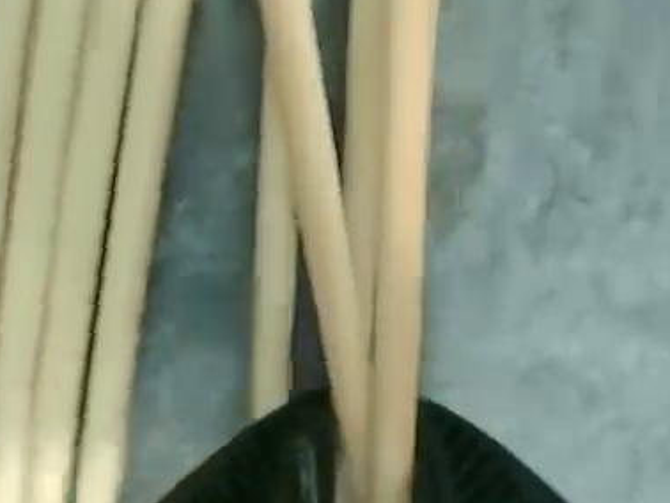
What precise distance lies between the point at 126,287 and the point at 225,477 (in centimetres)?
3.9

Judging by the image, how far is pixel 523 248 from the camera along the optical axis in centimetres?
13.1

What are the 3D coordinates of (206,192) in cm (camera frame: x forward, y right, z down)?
(13.2, -2.0, -0.9)

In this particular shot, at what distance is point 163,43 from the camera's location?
124 mm

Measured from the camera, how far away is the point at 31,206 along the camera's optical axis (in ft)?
0.421

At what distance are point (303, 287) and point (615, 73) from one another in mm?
62

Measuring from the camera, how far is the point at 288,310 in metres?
0.134

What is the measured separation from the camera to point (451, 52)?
12.3 cm

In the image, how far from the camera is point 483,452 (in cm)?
11.2

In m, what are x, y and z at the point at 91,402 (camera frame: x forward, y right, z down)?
(0.137, -0.040, 0.025)

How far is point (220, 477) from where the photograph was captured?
10.8 centimetres

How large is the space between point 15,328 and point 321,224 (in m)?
0.051

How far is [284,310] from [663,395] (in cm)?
6.7

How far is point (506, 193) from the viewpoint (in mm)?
129

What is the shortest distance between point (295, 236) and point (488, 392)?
4.3cm

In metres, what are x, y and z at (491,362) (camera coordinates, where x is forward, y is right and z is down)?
(0.134, 0.027, 0.019)

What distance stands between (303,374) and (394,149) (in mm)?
45

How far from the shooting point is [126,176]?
12.8cm
